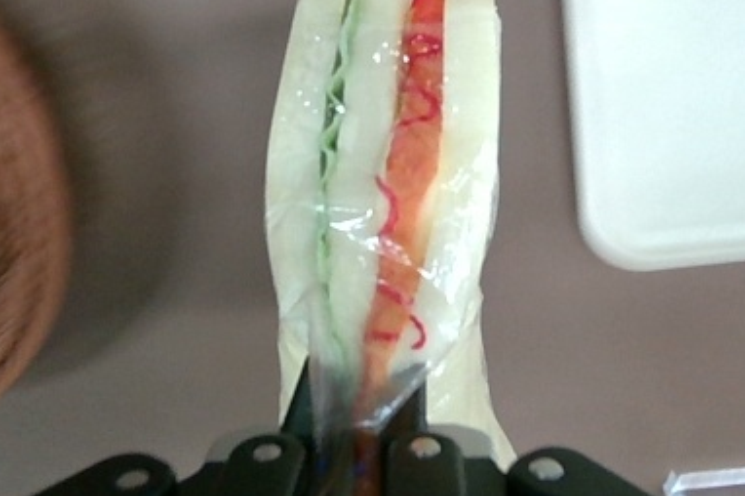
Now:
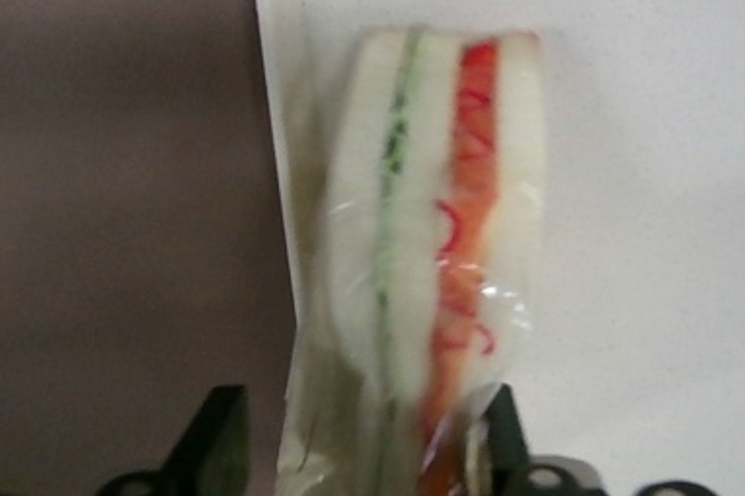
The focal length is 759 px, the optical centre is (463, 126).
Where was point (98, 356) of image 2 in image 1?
hidden
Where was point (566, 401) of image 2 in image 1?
[738, 128]
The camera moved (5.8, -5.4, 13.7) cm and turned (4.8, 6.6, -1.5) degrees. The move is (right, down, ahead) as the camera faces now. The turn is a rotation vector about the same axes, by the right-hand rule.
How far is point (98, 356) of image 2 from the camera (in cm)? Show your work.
In image 1: hidden, so can't triangulate
Estimated depth ≈ 23.1 cm
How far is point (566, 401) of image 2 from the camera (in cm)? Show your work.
In image 1: (738, 128)
Lens distortion: small
Corrected for the turn = (738, 128) rotated by (-4.8, -6.6, 1.5) degrees = (643, 197)
Parallax in y = 197 − 401 = -204 px
Pixels from centre = 197 − 126 = 71 px
Depth = (focal length × move down − pixels from centre × move ahead) ÷ parallax = (759 × (-5.4) − 71 × 13.7) ÷ (-204) = (-4098.6 − 972.7) ÷ (-204) = -5071.3 ÷ (-204) = 24.9 cm
